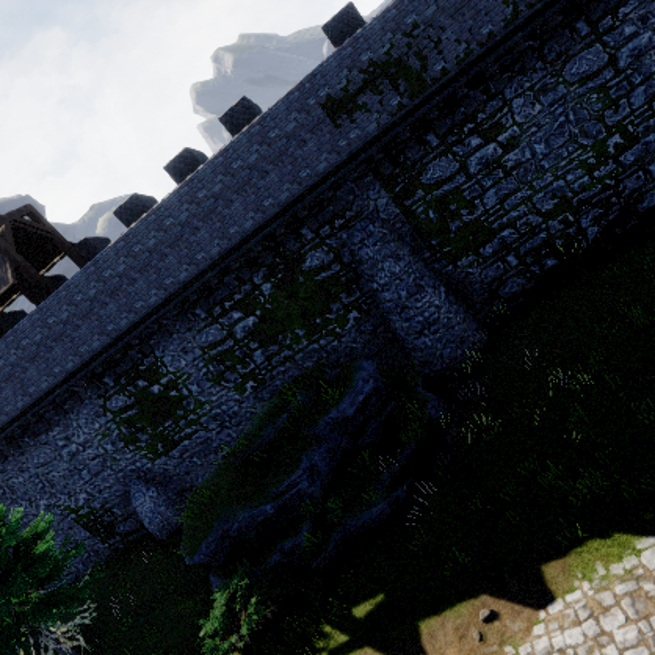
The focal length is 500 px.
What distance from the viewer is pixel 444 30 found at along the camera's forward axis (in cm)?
1350

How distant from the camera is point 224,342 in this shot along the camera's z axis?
1888 cm

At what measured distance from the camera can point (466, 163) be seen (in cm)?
1566

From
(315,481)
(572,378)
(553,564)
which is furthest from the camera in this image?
(315,481)

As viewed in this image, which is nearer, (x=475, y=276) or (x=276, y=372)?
(x=475, y=276)

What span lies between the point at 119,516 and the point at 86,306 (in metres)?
10.9

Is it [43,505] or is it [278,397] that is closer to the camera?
[278,397]

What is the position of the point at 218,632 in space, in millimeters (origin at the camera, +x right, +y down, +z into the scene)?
(-2837, 7829, 13423)

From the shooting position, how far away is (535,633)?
31.6 feet

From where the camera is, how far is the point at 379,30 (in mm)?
13526

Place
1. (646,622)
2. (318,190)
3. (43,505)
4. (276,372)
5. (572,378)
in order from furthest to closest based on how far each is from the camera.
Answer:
(43,505), (276,372), (318,190), (572,378), (646,622)

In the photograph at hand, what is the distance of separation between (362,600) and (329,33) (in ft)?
58.2

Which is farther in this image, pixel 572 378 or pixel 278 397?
pixel 278 397

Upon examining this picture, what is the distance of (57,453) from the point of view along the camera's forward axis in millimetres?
21623

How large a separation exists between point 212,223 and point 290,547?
1011 cm

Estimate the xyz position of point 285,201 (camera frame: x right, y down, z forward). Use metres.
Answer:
(-1.34, -4.09, 15.81)

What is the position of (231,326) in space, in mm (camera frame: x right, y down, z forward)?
(-3591, -101, 18566)

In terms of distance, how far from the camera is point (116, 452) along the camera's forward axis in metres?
21.5

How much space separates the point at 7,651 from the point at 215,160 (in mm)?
14809

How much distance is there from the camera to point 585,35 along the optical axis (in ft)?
45.7

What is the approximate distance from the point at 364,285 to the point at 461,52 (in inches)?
307

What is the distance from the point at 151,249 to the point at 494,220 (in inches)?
453

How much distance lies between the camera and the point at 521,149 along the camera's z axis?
50.6 ft
